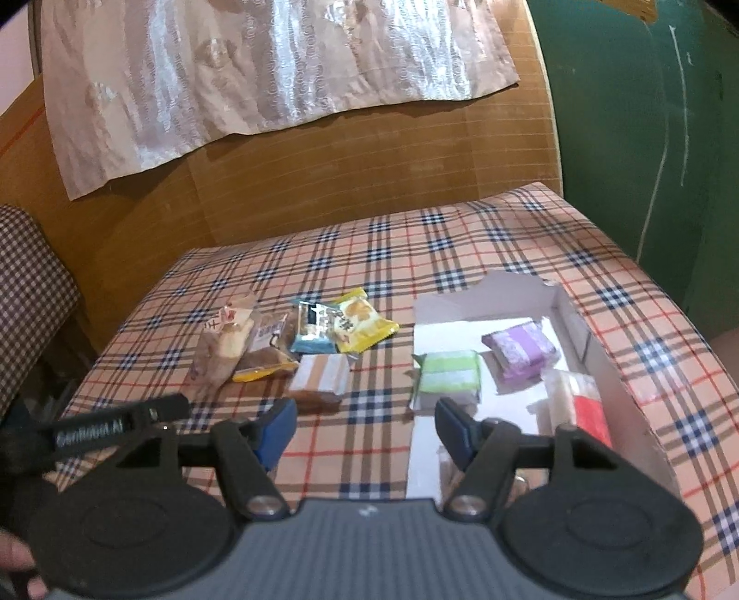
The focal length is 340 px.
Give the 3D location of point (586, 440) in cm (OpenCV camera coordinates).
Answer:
(5.6, 2.9, 7.1)

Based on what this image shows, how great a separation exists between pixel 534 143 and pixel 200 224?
0.841 m

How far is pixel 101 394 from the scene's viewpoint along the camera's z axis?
14.35 inches

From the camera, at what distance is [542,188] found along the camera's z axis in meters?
0.570

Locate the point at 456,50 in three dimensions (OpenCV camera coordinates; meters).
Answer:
(0.204, -0.616, 0.573)

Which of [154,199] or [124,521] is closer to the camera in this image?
[124,521]

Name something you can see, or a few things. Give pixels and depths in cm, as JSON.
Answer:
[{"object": "plaid tablecloth", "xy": [369, 443], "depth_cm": 25.5}, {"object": "brown-striped wafer pack", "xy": [321, 381], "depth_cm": 29.3}, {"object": "bread bag", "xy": [224, 348], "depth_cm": 31.4}, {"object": "yellow packet", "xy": [358, 323], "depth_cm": 35.1}, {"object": "blue packet", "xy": [309, 333], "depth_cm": 32.8}, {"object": "white cardboard box", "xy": [613, 375], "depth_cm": 20.0}]

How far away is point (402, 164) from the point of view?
727 millimetres

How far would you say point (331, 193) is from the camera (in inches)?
29.54

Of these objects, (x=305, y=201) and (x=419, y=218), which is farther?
(x=305, y=201)

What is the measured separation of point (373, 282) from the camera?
0.437 meters

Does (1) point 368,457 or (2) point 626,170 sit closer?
(1) point 368,457

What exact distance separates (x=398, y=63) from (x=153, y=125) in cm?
56.0

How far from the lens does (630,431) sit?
0.168m

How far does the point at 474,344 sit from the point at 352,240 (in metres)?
0.304

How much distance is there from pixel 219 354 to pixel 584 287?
0.392m

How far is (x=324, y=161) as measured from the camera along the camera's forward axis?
2.327 feet

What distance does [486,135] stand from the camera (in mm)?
689
